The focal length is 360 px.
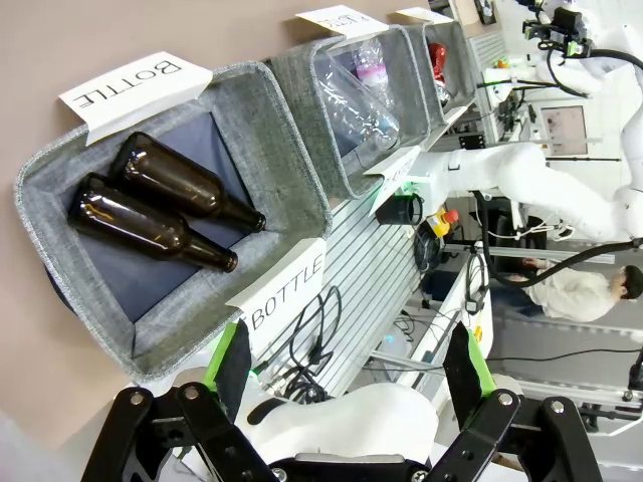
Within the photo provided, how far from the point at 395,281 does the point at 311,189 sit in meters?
0.674

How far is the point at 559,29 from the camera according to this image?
551mm

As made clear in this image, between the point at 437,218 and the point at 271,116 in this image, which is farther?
the point at 437,218

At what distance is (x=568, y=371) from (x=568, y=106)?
205.3 cm

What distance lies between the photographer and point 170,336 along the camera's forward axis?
0.351 m

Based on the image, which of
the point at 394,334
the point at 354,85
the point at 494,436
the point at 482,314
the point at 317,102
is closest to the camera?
the point at 494,436

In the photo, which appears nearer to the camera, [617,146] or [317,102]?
[317,102]

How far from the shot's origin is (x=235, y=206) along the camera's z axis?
40.6 cm

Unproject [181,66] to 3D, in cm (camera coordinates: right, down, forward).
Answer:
(-14.1, -18.0, 31.7)

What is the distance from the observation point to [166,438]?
3.71 inches

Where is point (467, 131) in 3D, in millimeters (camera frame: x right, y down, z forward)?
(888, -702, 2022)

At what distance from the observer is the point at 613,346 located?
2221 millimetres

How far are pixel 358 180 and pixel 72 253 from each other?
416mm

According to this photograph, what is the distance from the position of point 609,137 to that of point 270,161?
283.2cm

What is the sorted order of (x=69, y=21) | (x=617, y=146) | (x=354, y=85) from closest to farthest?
(x=69, y=21) < (x=354, y=85) < (x=617, y=146)

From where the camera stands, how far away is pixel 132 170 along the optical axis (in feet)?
0.999

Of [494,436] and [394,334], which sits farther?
[394,334]

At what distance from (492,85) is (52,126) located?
1929 millimetres

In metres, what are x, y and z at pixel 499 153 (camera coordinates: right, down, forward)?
(0.454, -0.238, 0.833)

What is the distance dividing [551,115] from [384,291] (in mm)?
2243

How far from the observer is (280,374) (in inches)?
26.83

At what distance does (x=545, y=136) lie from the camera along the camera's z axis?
2.350 meters

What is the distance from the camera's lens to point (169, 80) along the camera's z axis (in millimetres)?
299
